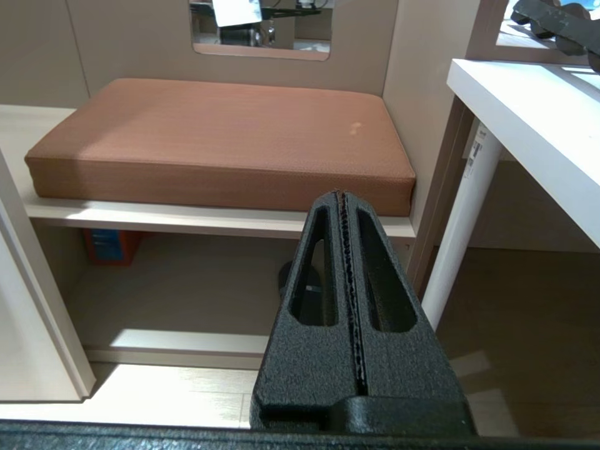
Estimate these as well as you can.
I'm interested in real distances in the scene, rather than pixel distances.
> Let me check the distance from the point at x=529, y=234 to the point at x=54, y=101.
57.2 inches.
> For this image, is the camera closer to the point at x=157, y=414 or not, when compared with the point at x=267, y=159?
No.
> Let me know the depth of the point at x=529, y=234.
51.3 inches.
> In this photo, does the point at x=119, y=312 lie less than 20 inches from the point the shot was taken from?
No.
